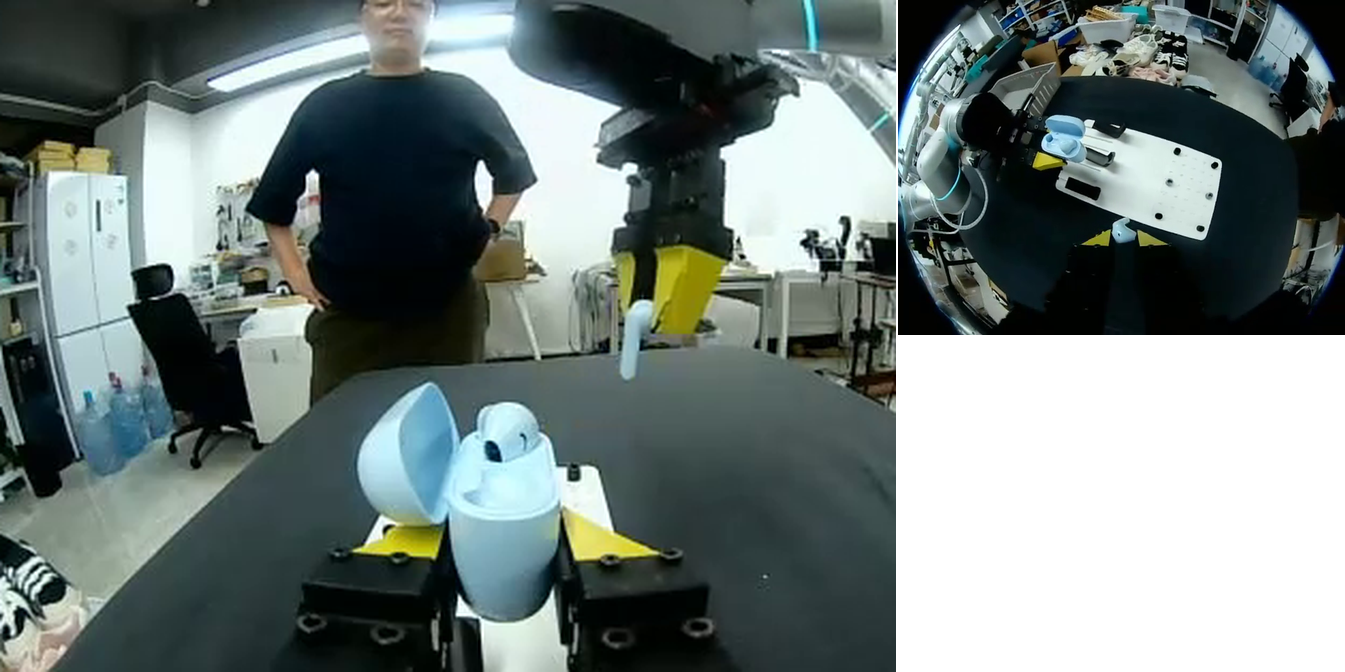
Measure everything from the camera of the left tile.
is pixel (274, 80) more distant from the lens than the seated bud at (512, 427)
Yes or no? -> yes
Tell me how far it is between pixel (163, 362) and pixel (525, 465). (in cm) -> 255.2cm
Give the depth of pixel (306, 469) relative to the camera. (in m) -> 0.409m
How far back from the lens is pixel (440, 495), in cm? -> 9.9cm
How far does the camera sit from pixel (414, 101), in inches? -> 31.9in
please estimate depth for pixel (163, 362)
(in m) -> 2.104m
